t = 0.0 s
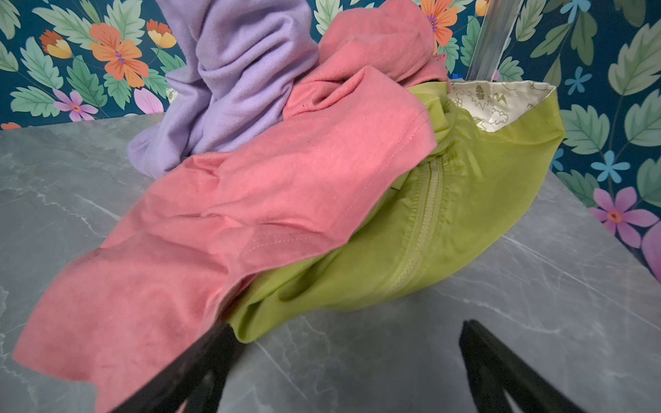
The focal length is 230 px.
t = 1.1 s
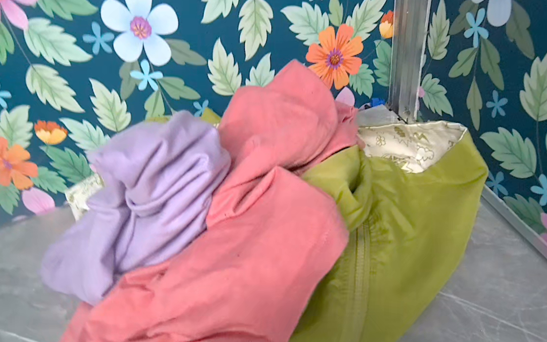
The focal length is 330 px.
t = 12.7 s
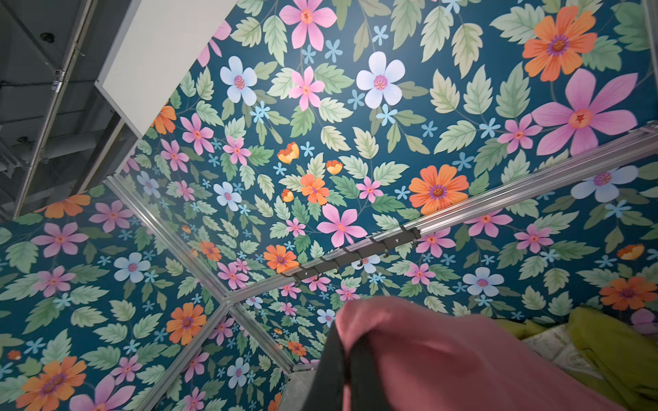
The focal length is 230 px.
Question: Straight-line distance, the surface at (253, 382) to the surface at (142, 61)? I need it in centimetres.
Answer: roughly 108.3 centimetres

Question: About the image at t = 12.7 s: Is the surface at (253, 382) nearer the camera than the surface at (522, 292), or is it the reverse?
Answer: the surface at (522, 292)

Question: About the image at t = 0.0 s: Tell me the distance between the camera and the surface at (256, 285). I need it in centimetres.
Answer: roughly 12.5 centimetres

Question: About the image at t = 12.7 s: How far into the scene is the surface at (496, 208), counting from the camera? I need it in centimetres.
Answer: roughly 45.5 centimetres

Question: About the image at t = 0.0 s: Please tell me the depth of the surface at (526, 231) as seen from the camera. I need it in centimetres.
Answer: roughly 19.7 centimetres

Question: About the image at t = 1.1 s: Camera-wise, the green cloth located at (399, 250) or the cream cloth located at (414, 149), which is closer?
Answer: the green cloth

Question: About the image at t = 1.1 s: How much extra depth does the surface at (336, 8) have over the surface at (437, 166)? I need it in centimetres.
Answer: roughly 9.7 centimetres

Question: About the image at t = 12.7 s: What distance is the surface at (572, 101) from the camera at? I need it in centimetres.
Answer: roughly 36.9 centimetres

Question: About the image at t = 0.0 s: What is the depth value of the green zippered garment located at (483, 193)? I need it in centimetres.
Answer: roughly 21.0 centimetres

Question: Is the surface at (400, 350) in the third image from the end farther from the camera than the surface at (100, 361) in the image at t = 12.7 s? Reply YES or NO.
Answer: NO

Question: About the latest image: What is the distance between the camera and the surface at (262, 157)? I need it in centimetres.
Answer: roughly 56.0 centimetres

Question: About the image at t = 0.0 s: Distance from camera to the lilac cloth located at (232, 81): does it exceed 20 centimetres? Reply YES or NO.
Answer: NO

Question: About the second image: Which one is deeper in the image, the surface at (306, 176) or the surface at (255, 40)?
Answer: the surface at (255, 40)

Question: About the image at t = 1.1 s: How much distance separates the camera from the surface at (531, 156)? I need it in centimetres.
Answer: roughly 35.7 centimetres

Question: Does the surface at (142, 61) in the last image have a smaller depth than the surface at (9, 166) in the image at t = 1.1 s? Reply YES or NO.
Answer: NO

